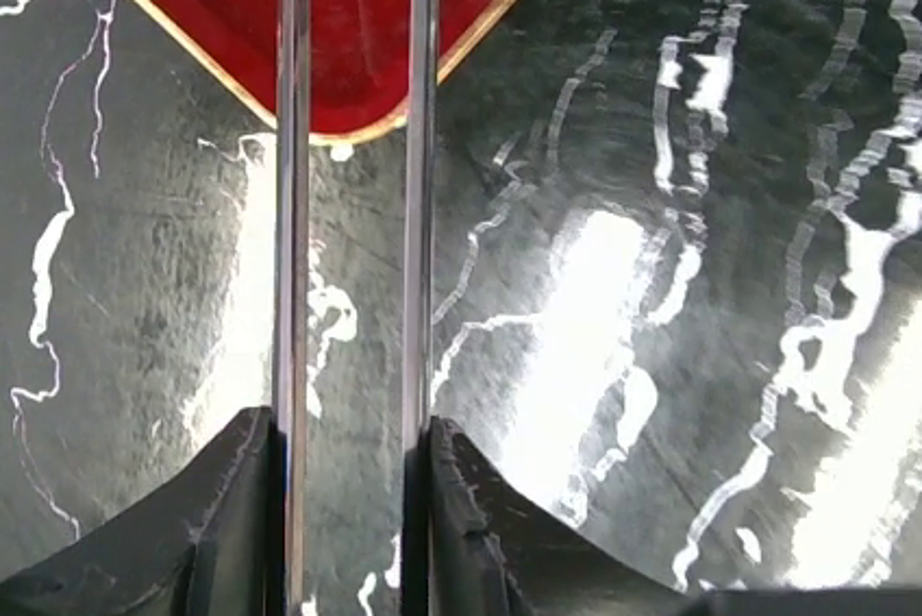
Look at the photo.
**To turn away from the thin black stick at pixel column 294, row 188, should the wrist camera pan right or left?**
right

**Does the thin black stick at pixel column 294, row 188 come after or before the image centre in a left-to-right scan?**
before

